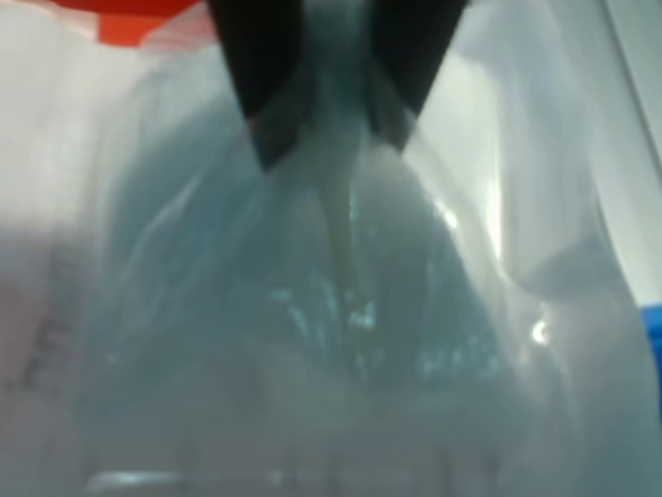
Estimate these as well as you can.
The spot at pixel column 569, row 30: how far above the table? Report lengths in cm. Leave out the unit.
0.0
